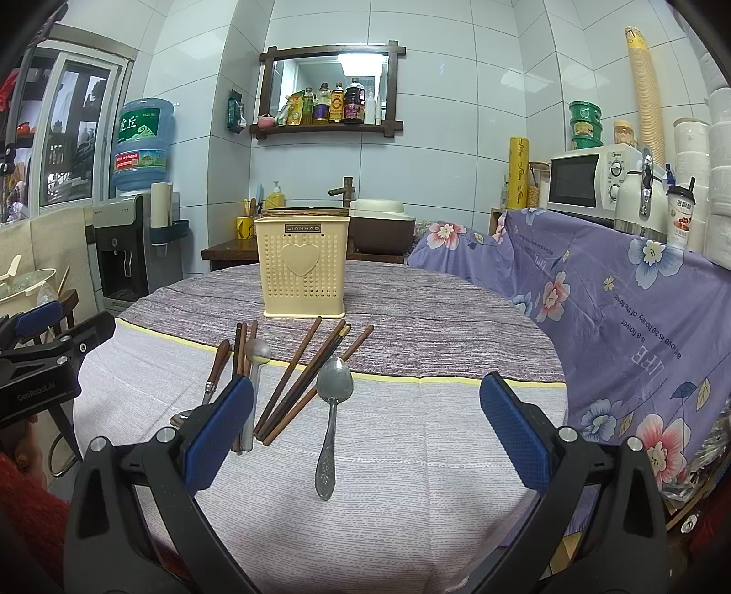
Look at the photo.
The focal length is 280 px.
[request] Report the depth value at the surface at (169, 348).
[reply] about 320 mm
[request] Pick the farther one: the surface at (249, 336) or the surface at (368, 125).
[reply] the surface at (368, 125)
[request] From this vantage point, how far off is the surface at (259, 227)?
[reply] about 388 mm
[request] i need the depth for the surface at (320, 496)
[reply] about 158 mm
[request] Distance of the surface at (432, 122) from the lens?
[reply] about 1210 mm
